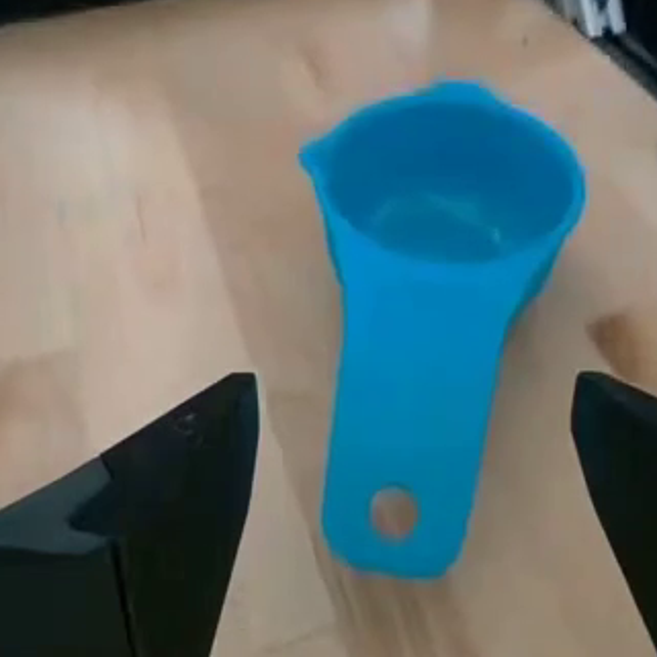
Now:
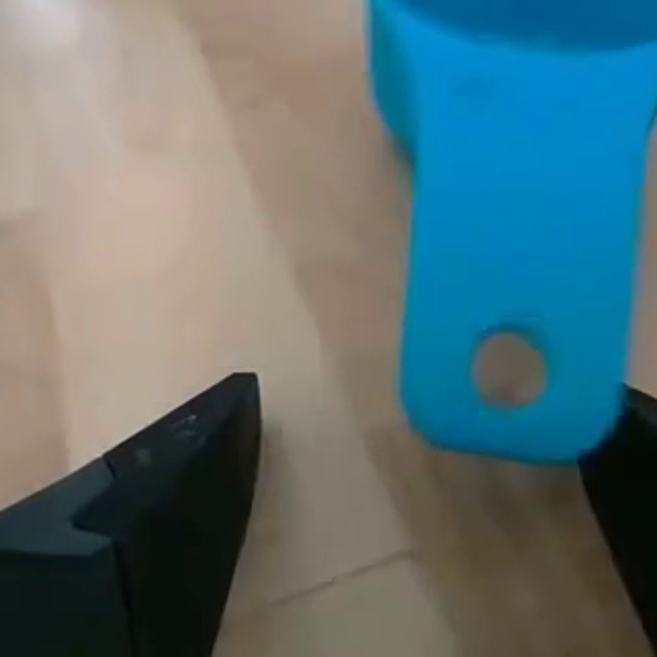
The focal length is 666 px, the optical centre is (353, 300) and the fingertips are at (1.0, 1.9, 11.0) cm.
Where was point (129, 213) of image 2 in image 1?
[144, 351]
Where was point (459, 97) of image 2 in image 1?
[374, 296]
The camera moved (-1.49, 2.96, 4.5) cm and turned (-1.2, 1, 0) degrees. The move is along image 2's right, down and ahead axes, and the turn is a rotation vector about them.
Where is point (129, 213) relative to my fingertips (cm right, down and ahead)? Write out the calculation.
In image 1: (144, 351)
Lens distortion: small
Without the rotation = (144, 351) rotated by (1.2, -1, 0) degrees = (131, 337)
Disparity in y = 337 - 213 = 124 px
Pixels from centre = 337 - 300 = 37 px
Depth = (focal length * move down - pixels from centre * move ahead) / disparity = (666 * 2.96 - 37 * 4.5) / 124 = (1971.36 - 166.5) / 124 = 1804.86 / 124 = 14.6 cm
Right of the camera = (x - centre x) * depth / focal length = (129 - 353) * 14.6 / 666 = -4.9 cm
Down from the camera = (y - centre y) * depth / focal length = (213 - 300) * 14.6 / 666 = -1.9 cm
Offset = (right, down, depth) - fingertips = (-4.9, -1.9, 14.6) - (1.0, 1.9, 11.0) = (-5.9, -3.8, 3.6) cm
Would the fingertips close on that exact spot? no
